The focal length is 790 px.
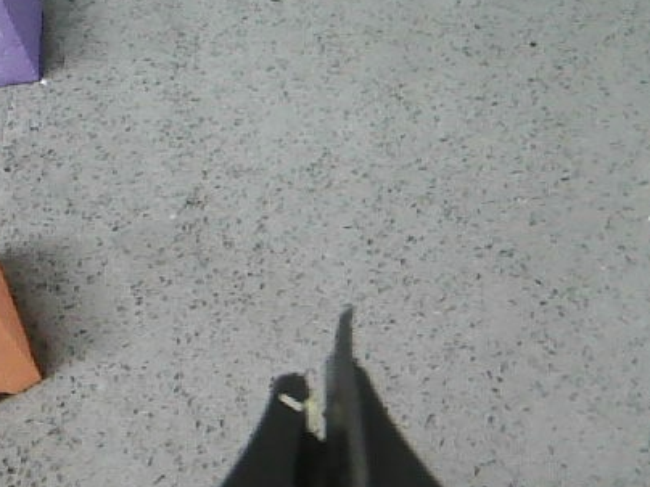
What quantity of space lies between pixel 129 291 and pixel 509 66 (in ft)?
0.623

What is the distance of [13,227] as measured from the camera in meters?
0.308

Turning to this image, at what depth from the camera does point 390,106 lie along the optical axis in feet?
1.107

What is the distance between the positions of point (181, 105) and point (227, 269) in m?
0.094

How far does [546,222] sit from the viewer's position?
294 mm

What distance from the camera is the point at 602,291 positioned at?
10.79 inches

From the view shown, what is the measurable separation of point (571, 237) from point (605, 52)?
0.107 m

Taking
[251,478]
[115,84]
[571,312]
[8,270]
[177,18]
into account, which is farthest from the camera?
[177,18]

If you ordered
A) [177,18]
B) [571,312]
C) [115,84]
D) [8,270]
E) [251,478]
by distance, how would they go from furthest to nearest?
[177,18]
[115,84]
[8,270]
[571,312]
[251,478]

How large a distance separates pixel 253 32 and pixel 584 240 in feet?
0.602

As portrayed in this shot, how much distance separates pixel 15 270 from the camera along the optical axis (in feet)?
0.969

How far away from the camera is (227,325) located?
0.903ft

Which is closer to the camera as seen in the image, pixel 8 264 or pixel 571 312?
pixel 571 312

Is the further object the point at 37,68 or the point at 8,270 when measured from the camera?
the point at 37,68

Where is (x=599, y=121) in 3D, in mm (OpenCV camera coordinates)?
(111, -50, 324)

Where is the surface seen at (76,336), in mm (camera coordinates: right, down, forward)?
(-86, 32, 276)

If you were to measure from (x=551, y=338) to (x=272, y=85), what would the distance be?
0.541ft

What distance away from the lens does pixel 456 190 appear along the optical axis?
306mm

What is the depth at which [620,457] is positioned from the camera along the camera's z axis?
9.42 inches

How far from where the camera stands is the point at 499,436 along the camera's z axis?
0.804 ft

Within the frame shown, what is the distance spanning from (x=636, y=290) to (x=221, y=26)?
0.735ft

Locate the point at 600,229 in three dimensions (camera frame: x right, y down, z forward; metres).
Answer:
(0.100, -0.005, 0.291)

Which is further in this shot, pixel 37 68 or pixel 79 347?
pixel 37 68
